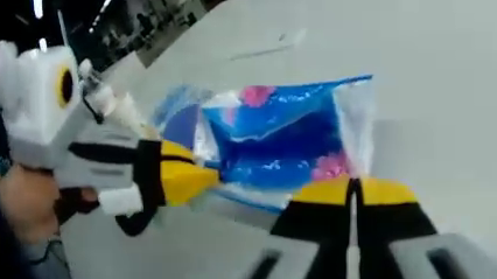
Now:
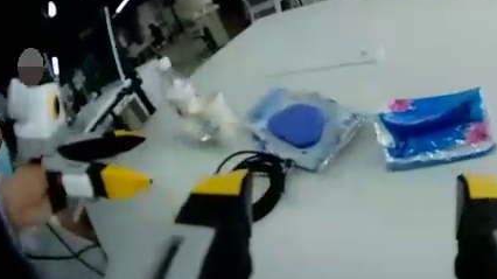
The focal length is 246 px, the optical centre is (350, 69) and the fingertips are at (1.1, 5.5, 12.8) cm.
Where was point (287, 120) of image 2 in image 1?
[181, 123]
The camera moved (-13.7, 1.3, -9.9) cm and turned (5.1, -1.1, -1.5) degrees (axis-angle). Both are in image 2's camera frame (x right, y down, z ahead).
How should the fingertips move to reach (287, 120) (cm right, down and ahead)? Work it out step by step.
Same point in image 1: (181, 123)
Lens distortion: too large to triangulate
Estimated depth ≈ 37.0 cm
Right of the camera ≈ -9.9 cm
Down from the camera ≈ 8.0 cm
From the fingertips = (right, down, depth) − fingertips = (-9.9, 8.0, 37.0) − (1.1, 5.5, 12.8) = (-11.0, 2.5, 24.2) cm
Would the fingertips close on that exact spot? no
